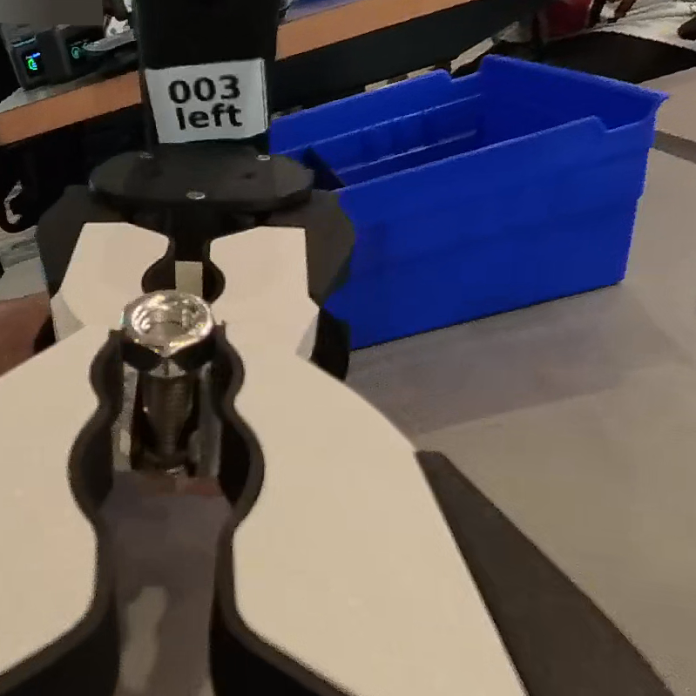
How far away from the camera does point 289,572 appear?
3.00 inches

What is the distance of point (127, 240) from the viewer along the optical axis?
0.190 metres

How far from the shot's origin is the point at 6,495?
0.077 metres

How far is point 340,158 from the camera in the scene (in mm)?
573

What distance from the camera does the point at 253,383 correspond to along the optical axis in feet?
0.349

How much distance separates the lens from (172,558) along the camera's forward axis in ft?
0.982

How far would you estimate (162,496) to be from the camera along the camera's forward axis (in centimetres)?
33.6

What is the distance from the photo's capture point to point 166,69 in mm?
225

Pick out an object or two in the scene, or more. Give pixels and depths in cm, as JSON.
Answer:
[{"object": "blue plastic bin", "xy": [502, 199], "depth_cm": 40.2}]
